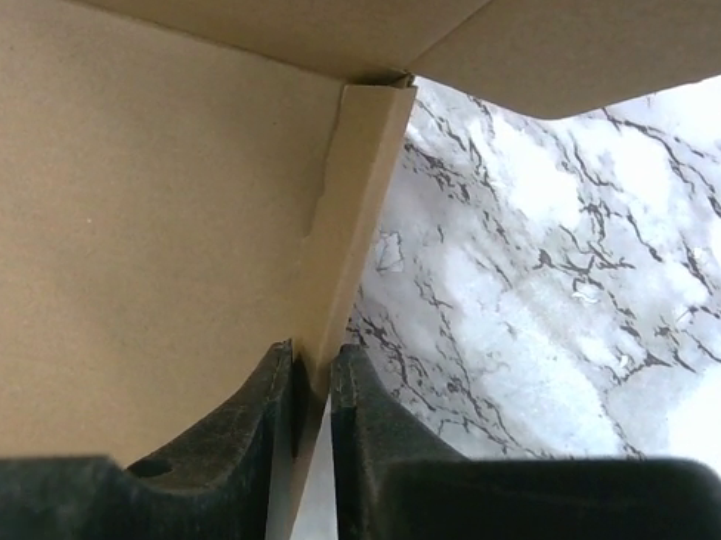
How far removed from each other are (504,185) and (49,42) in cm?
12.2

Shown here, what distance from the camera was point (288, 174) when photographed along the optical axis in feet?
0.503

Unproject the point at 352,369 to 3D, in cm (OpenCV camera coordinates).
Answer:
(-0.2, 2.1, 12.1)

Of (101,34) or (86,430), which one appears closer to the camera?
(101,34)

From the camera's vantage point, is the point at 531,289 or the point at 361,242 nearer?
the point at 361,242

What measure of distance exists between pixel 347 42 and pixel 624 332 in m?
0.109

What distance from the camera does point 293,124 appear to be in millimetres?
151

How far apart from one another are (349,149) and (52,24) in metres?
0.079

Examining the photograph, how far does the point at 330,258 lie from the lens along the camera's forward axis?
0.141 m

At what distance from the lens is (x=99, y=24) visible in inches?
5.52

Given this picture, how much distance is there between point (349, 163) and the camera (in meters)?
0.139

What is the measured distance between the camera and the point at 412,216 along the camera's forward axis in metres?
0.163

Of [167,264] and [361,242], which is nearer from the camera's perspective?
[361,242]

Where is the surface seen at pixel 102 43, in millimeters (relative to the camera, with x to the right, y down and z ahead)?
(-63, -56, 141)

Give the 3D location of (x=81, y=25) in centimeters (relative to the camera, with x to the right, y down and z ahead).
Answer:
(-6.8, -6.0, 14.0)

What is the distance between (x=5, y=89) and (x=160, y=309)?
67mm

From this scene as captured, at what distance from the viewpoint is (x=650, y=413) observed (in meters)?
0.166

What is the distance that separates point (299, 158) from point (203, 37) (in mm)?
38

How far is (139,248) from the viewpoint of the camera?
0.154m

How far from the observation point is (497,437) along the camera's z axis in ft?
0.554

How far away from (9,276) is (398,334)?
0.107 meters
